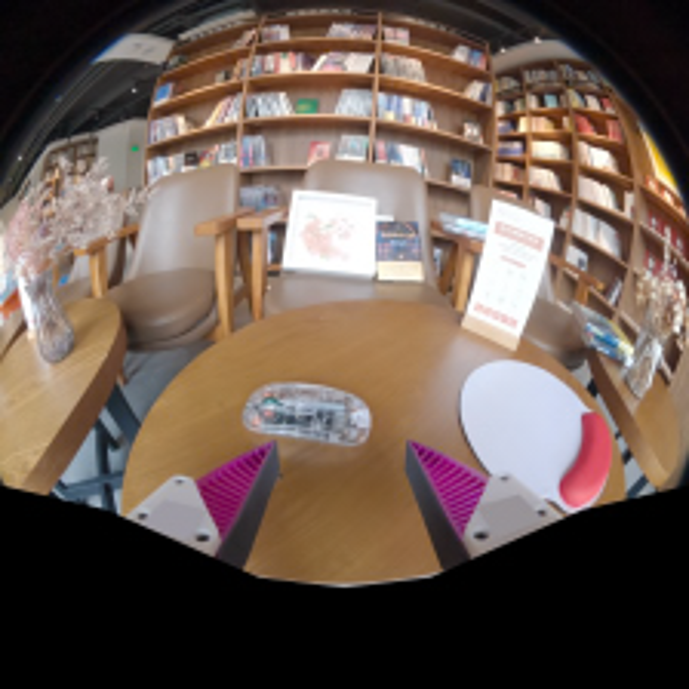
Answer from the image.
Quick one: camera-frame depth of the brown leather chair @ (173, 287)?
71.8 centimeters
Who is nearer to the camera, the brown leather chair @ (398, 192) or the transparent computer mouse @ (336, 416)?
the transparent computer mouse
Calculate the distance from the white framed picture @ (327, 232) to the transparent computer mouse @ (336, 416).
74.7 centimeters
